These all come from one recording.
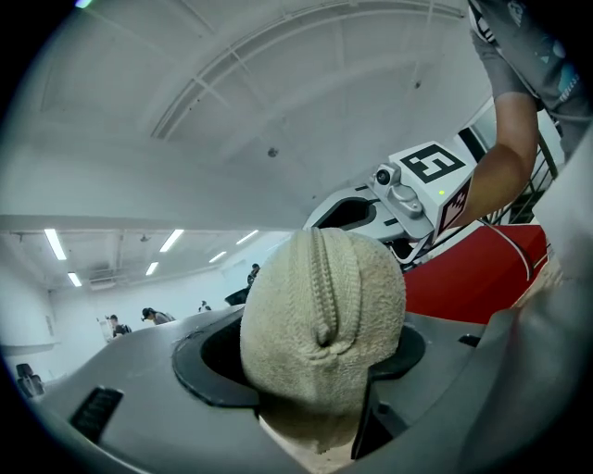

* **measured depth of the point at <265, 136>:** 8 ft
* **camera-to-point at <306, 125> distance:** 9 ft
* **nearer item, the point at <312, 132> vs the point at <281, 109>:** The point at <281, 109>
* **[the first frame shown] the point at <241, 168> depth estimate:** 9 ft
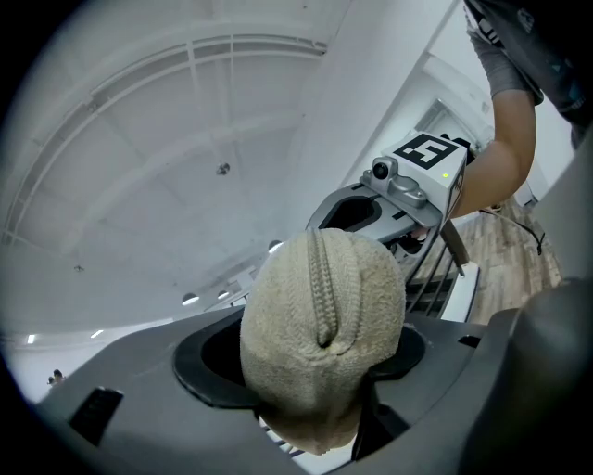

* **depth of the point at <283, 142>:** 8 ft
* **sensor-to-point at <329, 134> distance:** 7 ft
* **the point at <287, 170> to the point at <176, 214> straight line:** 9 ft
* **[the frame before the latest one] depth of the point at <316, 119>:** 8 ft
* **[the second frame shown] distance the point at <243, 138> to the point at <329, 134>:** 5 ft
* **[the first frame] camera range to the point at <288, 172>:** 12 ft
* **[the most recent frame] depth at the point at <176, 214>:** 8 ft
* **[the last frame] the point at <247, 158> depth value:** 8 ft
